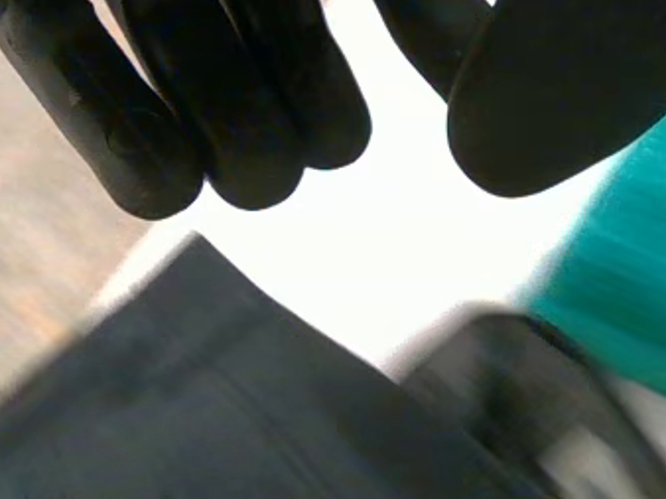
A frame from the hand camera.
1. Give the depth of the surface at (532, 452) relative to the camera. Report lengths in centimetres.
21.8 centimetres
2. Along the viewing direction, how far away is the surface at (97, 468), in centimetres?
24.5 centimetres
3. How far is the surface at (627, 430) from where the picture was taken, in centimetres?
21.1 centimetres
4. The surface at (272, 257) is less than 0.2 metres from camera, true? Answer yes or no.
no
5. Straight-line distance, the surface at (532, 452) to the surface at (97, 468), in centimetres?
13.3 centimetres
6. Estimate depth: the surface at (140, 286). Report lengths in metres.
0.313 metres
